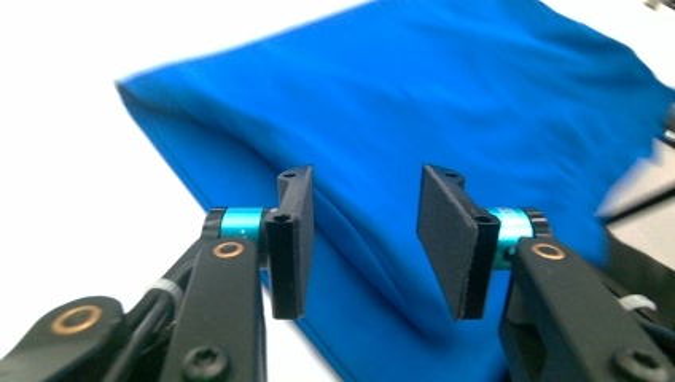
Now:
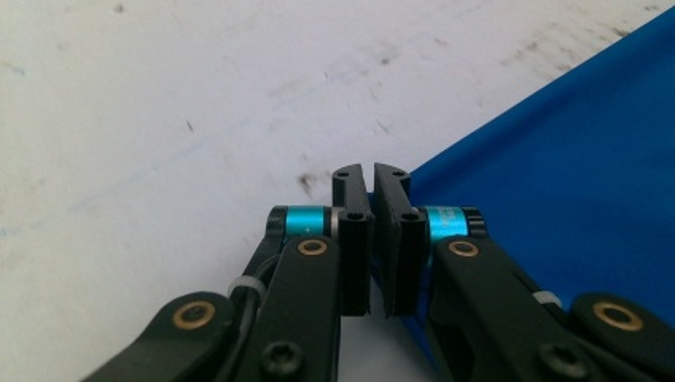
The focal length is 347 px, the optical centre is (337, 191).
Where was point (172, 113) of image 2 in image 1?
out of view
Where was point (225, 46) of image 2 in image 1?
out of view
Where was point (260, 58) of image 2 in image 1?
out of view
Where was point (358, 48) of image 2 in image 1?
out of view
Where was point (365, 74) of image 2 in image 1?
out of view
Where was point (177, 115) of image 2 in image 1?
out of view
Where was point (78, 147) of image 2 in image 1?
out of view
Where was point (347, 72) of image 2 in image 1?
out of view
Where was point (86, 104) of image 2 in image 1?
out of view
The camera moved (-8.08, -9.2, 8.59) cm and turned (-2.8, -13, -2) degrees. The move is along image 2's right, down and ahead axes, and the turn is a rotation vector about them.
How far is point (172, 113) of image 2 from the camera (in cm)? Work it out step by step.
Same point in image 1: out of view, so can't triangulate
Depth by eye: about 15.4 cm
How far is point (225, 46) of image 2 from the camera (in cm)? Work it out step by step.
Same point in image 1: out of view, so can't triangulate
Depth by eye: about 17.5 cm
